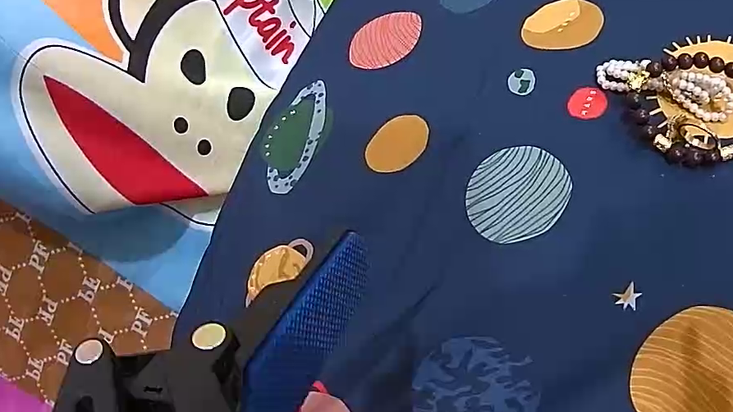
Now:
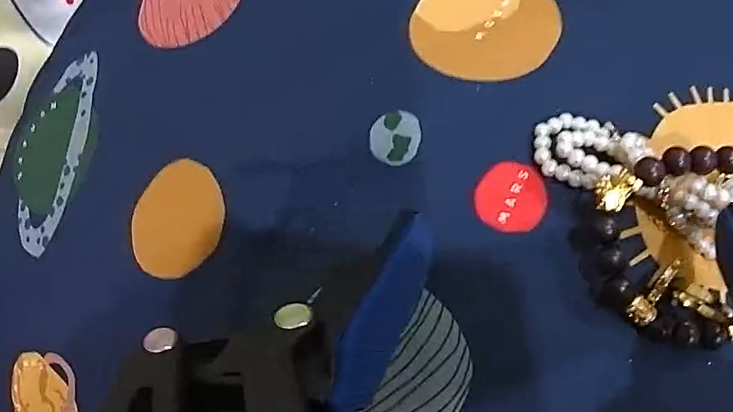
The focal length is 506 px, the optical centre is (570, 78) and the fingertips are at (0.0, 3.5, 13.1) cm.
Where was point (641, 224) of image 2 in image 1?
[661, 105]
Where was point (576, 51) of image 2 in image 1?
[614, 29]
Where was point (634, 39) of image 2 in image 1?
[648, 18]
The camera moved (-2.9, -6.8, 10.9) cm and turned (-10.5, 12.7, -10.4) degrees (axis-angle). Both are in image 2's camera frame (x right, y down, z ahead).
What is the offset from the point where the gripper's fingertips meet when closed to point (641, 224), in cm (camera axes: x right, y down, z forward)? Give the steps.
Same point in image 1: (661, 105)
Lens distortion: small
Corrected for the turn = (661, 105) rotated by (10.5, -12.7, 10.4) degrees = (550, 18)
Disparity in y = 18 − 224 = -206 px
Pixels from centre = 18 − 78 = -60 px
Depth = (focal length × move down − pixels from centre × move ahead) / disparity = (506 × (-6.8) − (-60) × 10.9) / (-206) = (-3440.8 − (-654)) / (-206) = -2786.8 / (-206) = 13.5 cm
Right of the camera = (x − centre x) × depth / focal length = (641 − 570) × 13.5 / 506 = 1.9 cm
Down from the camera = (y − centre y) × depth / focal length = (224 − 78) × 13.5 / 506 = 3.9 cm
From the fingertips = (right, down, depth) − fingertips = (1.9, 3.9, 13.5) − (0.0, 3.5, 13.1) = (1.9, 0.4, 0.4) cm
Between the fingers? maybe
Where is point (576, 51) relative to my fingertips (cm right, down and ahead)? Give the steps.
Same point in image 1: (614, 29)
Lens distortion: small
Corrected for the turn = (614, 29) rotated by (10.5, -12.7, 10.4) degrees = (518, -69)
Disparity in y = -69 − 51 = -120 px
Pixels from centre = -69 − 78 = -147 px
Depth = (focal length × move down − pixels from centre × move ahead) / disparity = (506 × (-6.8) − (-147) × 10.9) / (-120) = (-3440.8 − (-1602.3)) / (-120) = -1838.5 / (-120) = 15.3 cm
Right of the camera = (x − centre x) × depth / focal length = (576 − 570) × 15.3 / 506 = 0.2 cm
Down from the camera = (y − centre y) × depth / focal length = (51 − 78) × 15.3 / 506 = -0.8 cm
From the fingertips = (right, down, depth) − fingertips = (0.2, -0.8, 15.3) − (0.0, 3.5, 13.1) = (0.2, -4.3, 2.2) cm
Between the fingers? no
